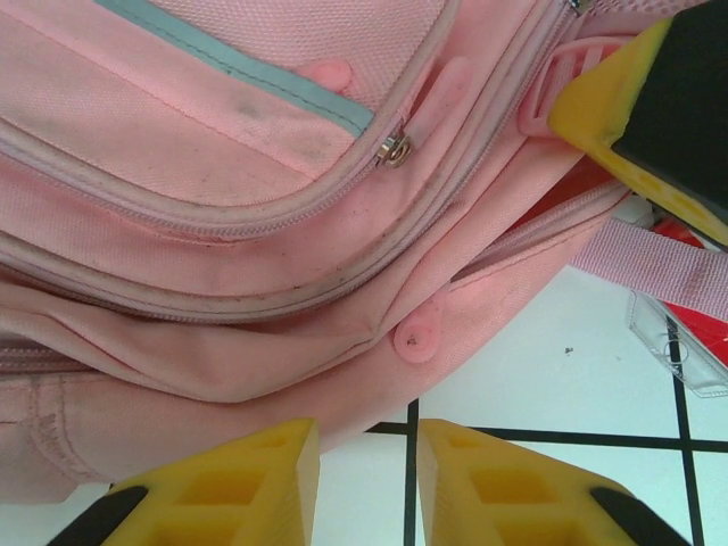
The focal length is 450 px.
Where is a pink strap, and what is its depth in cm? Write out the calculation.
Position in the image: (686, 275)
Opposite edges: (648, 294), (667, 238)
Apparent size = sqrt((667 - 648)^2 + (294 - 238)^2) = 59 px
Physical size ≈ 2.2 cm
Depth = focal length * physical size / apparent size = 450 * 2.2 / 59 = 16.8 cm
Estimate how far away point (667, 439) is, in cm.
16.0
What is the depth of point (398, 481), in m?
0.15
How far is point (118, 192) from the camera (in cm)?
12.5
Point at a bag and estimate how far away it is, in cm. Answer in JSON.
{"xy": [276, 209], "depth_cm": 13.0}
